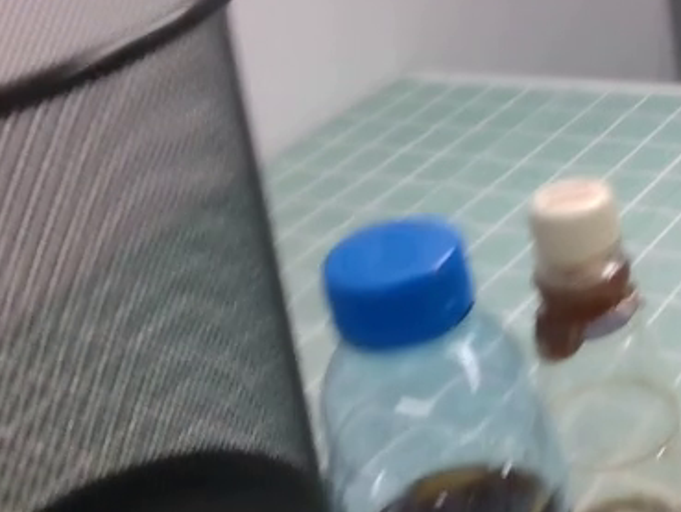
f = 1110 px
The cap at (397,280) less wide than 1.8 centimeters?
No.
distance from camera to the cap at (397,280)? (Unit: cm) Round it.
29 centimeters.
